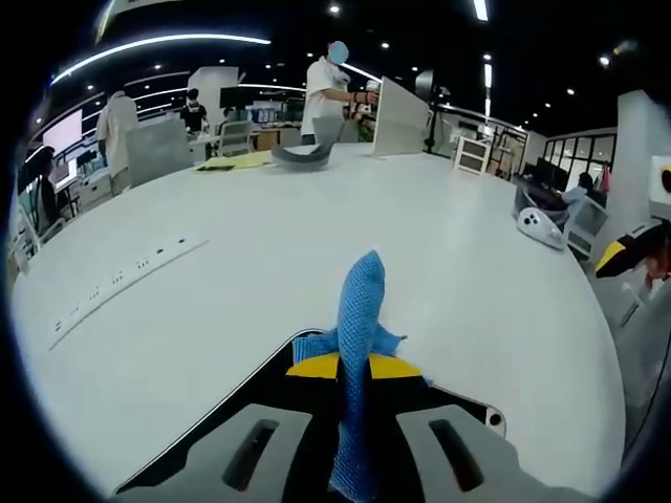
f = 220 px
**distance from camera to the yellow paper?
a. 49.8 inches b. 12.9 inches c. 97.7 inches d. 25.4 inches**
d

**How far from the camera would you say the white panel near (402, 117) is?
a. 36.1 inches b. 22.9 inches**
a

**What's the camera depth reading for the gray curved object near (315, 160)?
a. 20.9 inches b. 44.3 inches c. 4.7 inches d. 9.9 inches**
a

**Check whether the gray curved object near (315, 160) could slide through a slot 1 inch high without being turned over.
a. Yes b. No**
b

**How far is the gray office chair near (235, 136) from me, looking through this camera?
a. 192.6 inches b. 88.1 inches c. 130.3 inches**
b

